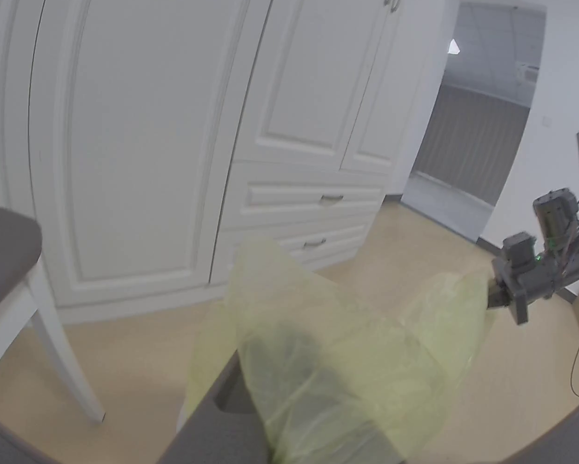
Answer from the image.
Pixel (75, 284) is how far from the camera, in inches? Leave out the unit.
16.7

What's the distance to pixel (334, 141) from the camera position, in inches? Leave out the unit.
27.0

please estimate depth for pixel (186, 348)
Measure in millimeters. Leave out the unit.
567

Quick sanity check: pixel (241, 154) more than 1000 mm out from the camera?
No

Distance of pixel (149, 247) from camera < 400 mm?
No

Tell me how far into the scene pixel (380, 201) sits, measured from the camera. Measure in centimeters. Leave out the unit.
107.7

